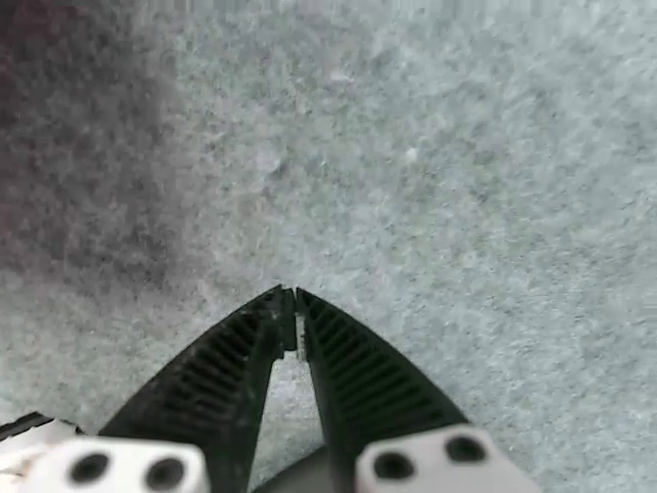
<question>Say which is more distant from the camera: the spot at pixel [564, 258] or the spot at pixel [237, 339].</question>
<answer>spot at pixel [564, 258]</answer>
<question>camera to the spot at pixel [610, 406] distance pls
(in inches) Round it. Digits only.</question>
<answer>8</answer>
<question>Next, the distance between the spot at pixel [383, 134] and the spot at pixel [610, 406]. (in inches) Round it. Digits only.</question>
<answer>6</answer>
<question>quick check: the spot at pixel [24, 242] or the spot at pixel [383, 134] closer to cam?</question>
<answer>spot at pixel [383, 134]</answer>
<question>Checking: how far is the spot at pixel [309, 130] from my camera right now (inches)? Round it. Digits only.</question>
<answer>6</answer>
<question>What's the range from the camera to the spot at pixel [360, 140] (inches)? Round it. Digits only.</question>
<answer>6</answer>
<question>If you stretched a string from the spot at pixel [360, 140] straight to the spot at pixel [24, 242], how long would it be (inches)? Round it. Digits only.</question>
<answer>5</answer>
